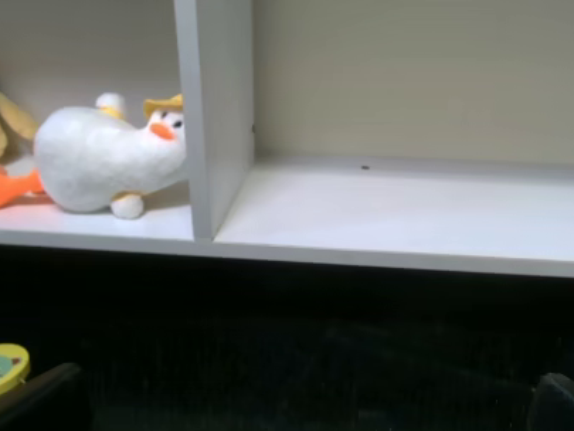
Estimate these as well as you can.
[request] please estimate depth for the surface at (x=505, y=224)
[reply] Roughly 33.4 cm from the viewpoint.
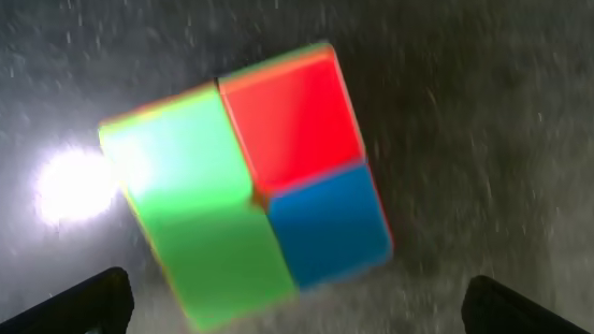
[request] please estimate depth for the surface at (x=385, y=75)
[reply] Roughly 12.5 cm from the viewpoint.
